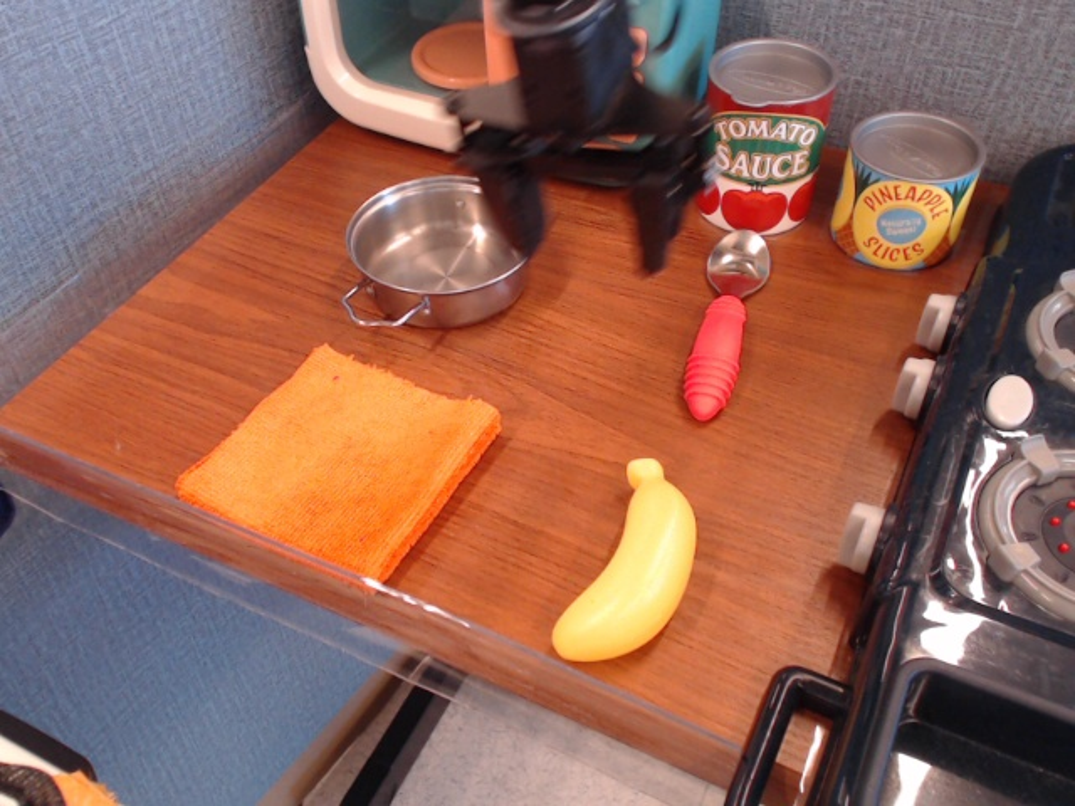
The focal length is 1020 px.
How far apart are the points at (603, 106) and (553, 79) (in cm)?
2.1
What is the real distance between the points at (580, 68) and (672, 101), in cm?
4.0
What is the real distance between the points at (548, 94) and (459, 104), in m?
0.045
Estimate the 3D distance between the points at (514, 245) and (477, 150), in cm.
4.5
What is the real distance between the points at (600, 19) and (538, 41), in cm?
2.1
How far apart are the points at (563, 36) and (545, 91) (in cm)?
3.0
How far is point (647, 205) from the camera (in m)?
0.367
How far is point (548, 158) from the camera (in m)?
0.381
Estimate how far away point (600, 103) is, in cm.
34.9
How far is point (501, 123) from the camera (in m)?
0.370
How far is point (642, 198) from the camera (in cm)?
36.6
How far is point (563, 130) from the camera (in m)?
0.358
